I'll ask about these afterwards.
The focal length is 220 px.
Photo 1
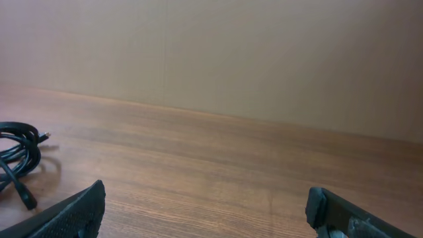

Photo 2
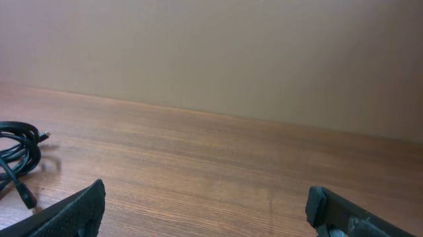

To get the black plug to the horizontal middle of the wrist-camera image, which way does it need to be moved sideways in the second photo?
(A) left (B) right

(B) right

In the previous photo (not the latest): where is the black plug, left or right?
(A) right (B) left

(B) left

